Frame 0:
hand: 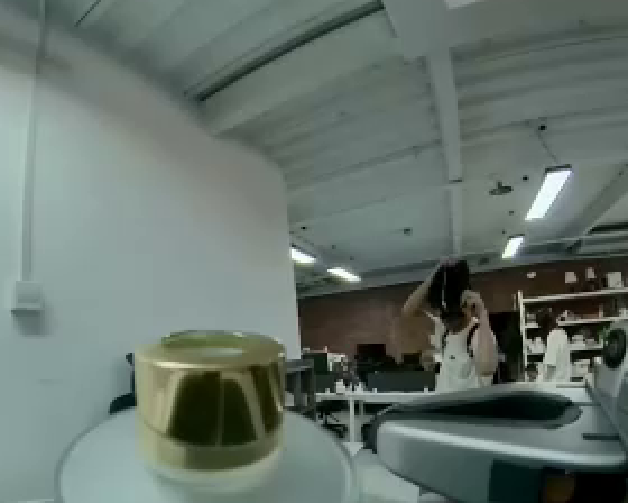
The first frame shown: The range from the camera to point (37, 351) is 2.6 ft.
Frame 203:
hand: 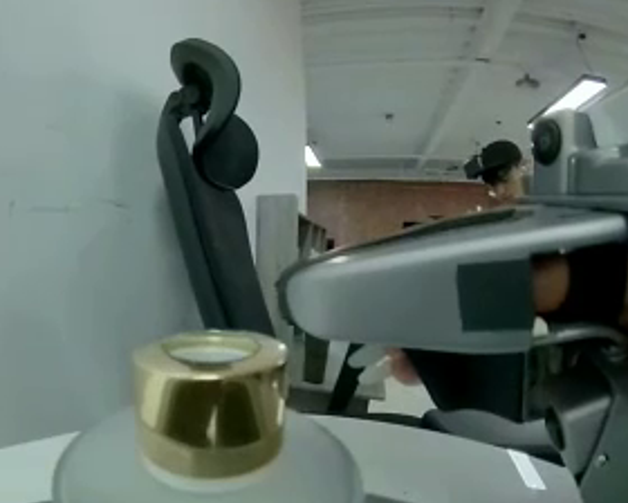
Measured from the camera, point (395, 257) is 0.4 ft away.
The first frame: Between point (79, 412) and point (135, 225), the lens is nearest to point (79, 412).
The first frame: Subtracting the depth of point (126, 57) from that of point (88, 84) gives -0.9 ft.
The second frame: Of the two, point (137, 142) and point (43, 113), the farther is point (137, 142).
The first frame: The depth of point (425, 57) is 7.2 ft.
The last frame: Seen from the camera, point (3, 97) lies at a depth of 0.9 ft.
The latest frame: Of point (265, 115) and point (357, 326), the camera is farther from point (265, 115).
